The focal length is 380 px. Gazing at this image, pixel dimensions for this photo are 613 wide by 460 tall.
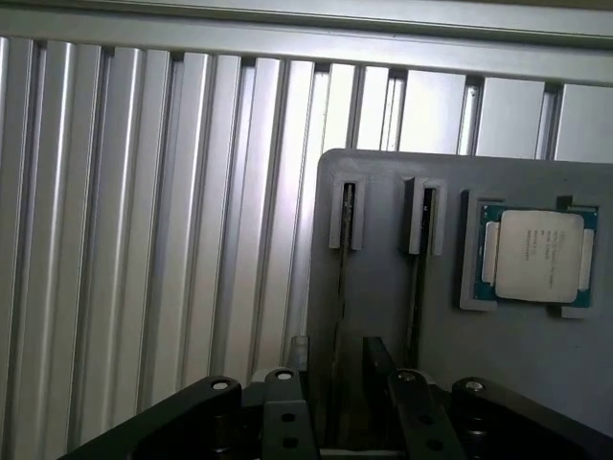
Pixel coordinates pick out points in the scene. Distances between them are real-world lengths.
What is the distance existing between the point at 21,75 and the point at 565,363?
335mm

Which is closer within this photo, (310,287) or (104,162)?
(310,287)

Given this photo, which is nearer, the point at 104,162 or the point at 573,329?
the point at 573,329

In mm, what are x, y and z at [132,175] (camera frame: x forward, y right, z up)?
(214, -99, 33)

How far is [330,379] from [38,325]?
17.3 cm

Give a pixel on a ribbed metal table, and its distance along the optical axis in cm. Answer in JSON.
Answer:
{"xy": [144, 241], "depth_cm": 21.4}

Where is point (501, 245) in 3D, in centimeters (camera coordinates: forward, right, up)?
(17.5, 9.1, -0.5)

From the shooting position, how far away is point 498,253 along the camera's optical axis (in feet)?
0.575

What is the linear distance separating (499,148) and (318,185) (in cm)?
9.5

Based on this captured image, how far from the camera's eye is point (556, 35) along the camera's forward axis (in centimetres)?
18.9

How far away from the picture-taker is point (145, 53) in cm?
21.1

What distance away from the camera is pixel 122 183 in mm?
214

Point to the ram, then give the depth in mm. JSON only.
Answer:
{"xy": [340, 278], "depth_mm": 181}

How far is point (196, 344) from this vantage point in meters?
0.213

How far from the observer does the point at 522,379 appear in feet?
0.621

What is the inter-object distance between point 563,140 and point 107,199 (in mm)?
248

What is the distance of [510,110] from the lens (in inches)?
7.59

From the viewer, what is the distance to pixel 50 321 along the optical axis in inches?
8.62

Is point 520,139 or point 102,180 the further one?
point 102,180
